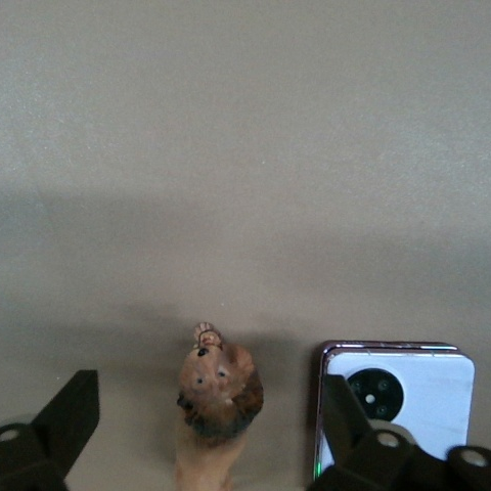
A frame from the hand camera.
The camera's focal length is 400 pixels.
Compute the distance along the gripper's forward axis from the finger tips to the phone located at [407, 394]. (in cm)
2.7 cm
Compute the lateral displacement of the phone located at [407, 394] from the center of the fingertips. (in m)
Right 0.094 m
